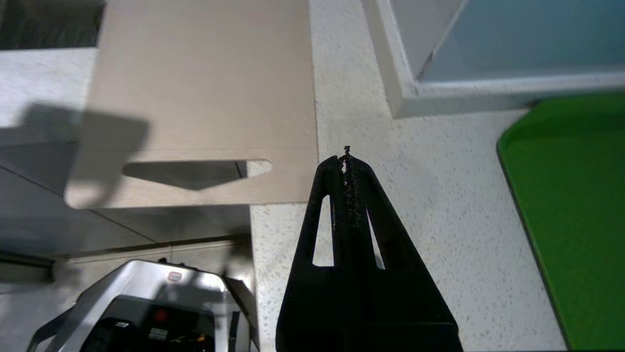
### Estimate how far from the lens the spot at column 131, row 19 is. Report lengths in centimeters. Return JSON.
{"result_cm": 38.8}

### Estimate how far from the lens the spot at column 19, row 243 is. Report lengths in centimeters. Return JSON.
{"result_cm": 81.9}

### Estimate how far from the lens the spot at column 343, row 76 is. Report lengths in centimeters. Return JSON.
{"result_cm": 39.3}

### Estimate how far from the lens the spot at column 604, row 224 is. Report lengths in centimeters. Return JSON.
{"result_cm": 33.4}

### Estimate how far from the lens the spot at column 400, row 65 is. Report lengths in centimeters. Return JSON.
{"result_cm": 35.6}

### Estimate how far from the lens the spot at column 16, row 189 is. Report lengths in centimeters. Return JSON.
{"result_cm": 48.1}

